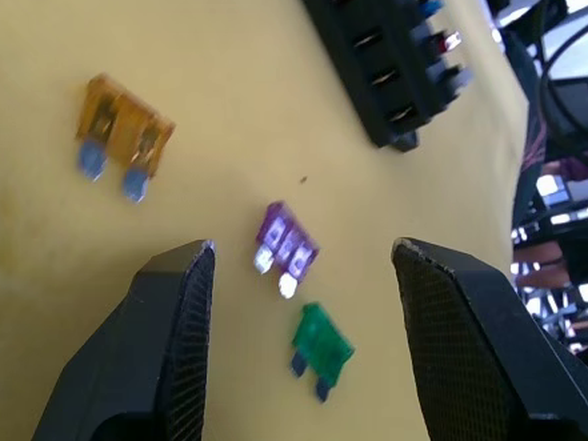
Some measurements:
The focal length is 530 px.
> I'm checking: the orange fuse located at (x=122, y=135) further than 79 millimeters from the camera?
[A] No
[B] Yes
[B] Yes
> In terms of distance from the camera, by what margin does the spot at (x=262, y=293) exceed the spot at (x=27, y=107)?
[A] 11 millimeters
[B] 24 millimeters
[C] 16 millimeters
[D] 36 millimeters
[D] 36 millimeters
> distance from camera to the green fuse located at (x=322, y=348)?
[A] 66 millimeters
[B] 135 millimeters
[B] 135 millimeters
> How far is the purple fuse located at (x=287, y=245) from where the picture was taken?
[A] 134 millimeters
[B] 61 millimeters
[A] 134 millimeters
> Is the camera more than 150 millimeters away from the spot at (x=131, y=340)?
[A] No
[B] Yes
[A] No
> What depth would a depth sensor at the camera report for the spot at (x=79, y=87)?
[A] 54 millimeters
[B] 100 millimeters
[B] 100 millimeters
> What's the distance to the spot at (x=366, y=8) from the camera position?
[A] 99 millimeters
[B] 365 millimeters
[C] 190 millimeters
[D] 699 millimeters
[C] 190 millimeters
